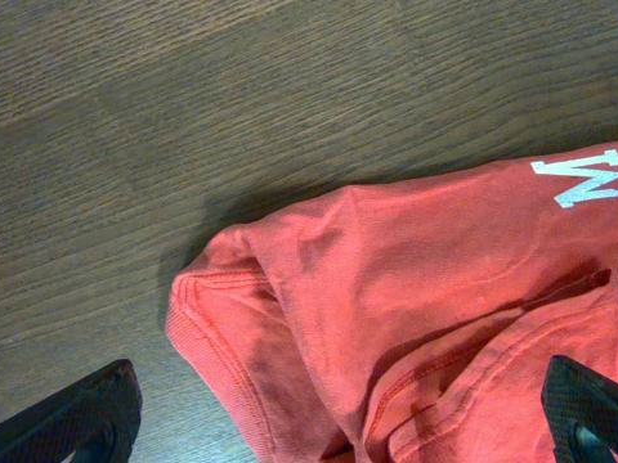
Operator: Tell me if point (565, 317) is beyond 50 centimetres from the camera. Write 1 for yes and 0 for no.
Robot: 0
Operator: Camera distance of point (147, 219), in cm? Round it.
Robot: About 22 centimetres
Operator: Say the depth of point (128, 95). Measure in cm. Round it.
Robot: About 21 centimetres
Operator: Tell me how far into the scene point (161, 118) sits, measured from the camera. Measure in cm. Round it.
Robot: About 21 centimetres
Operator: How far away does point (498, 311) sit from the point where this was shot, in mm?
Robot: About 201 millimetres
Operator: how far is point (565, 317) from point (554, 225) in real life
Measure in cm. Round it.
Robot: About 4 centimetres
